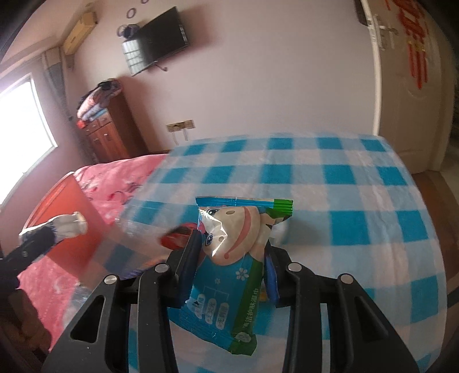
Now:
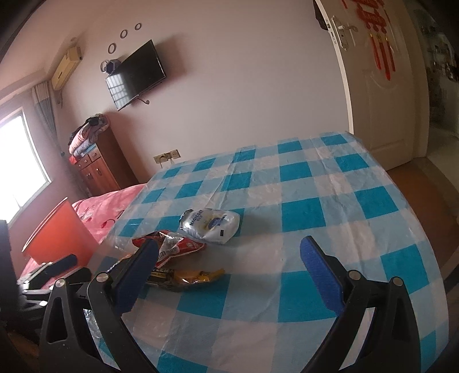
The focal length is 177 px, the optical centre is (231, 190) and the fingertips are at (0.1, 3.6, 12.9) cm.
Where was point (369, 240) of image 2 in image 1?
[404, 265]
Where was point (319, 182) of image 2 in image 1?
[362, 192]
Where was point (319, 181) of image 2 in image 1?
[363, 191]
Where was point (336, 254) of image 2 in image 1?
[377, 277]
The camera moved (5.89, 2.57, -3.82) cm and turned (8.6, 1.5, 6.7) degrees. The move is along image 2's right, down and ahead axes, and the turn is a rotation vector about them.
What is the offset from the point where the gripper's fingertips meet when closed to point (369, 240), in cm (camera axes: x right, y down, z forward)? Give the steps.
Same point in image 1: (404, 265)
Lens distortion: too large to triangulate
Depth ≈ 14.8 cm
Right of the camera ≈ 15.7 cm
Down from the camera ≈ 5.7 cm
From the fingertips = (right, down, depth) − fingertips = (15.7, 5.7, 14.8) − (0.1, 3.6, 12.9) = (15.6, 2.1, 1.9) cm
Would the fingertips close on that exact spot? no
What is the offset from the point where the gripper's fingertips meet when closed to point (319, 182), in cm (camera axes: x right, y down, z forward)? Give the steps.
Same point in image 1: (362, 192)
Lens distortion: too large to triangulate
Depth ≈ 26.1 cm
Right of the camera ≈ 14.2 cm
Down from the camera ≈ -1.3 cm
From the fingertips = (right, down, depth) − fingertips = (14.2, -1.3, 26.1) − (0.1, 3.6, 12.9) = (14.1, -4.9, 13.2) cm
Would the fingertips close on that exact spot? no
